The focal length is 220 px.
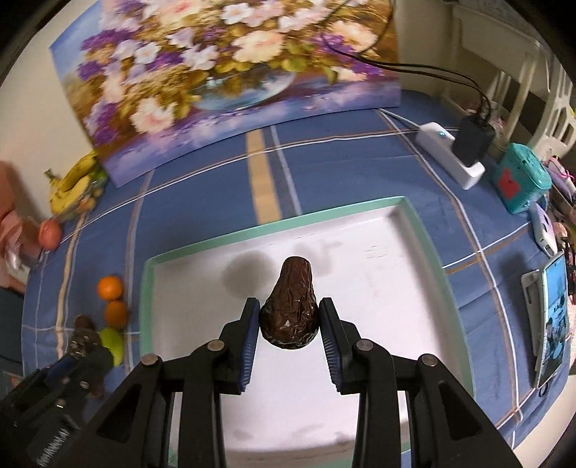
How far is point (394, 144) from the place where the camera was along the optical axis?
276 millimetres

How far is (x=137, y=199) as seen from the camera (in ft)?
1.01

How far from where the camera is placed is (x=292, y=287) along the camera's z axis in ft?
0.35

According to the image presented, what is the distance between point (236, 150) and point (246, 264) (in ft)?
0.64

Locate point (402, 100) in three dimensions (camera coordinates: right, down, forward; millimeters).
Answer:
(240, -305, 337)

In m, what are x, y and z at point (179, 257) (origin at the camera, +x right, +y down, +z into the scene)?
(-0.118, 0.011, 0.222)

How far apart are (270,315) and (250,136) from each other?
0.32m

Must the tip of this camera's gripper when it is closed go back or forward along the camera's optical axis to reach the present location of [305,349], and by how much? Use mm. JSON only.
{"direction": "forward", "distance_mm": 51}

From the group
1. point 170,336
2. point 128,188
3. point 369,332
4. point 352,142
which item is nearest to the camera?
point 369,332

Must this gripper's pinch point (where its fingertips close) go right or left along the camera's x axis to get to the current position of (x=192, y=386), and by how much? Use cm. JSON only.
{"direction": "left", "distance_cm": 3.0}

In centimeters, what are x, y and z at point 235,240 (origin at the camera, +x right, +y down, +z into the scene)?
(-5.2, -0.7, 21.9)

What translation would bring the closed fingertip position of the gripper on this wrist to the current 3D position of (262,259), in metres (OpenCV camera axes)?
(-0.027, -0.024, 0.096)

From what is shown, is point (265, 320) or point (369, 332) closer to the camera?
point (265, 320)

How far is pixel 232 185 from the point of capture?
274 millimetres

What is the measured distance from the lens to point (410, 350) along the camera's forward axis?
6.37 inches

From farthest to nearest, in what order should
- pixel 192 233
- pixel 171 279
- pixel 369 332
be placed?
pixel 192 233 > pixel 171 279 > pixel 369 332

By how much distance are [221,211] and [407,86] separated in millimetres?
502

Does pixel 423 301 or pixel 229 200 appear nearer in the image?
pixel 423 301

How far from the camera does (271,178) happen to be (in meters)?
0.27

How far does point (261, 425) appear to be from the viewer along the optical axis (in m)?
0.15

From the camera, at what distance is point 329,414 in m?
0.15

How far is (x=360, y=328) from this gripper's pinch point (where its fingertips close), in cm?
9.0

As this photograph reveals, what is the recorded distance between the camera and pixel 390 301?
0.19 m

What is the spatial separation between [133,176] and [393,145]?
46.5 centimetres

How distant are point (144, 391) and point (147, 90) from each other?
393mm

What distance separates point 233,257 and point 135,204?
0.23 meters

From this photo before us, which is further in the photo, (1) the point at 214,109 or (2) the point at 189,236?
(1) the point at 214,109
